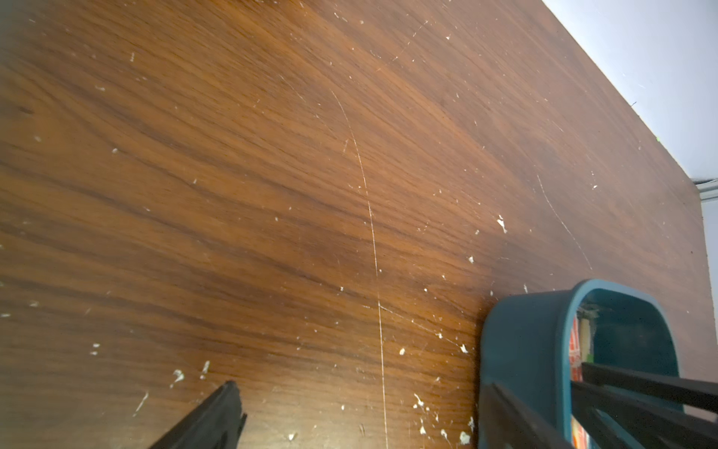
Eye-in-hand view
**Question:** Please tell me the depth of the spot at pixel (250, 204) as seen from the camera.
**Answer:** 14.1 centimetres

**Question:** Please tell me the depth of the box at pixel (516, 349) as seen from the camera.
**Answer:** 16.2 centimetres

**Question:** Please tell me the depth of the spot at pixel (447, 113) as seen from the camera.
**Answer:** 22.3 centimetres

**Question:** Please tell me the depth of the spot at pixel (529, 367) as seen from the camera.
**Answer:** 15.2 centimetres

**Question:** Please tell me the depth of the spot at pixel (74, 373) as seen from the camera.
**Answer:** 10.1 centimetres

**Question:** Please tell me the depth of the spot at pixel (590, 310) as seen from the camera.
**Answer:** 22.5 centimetres

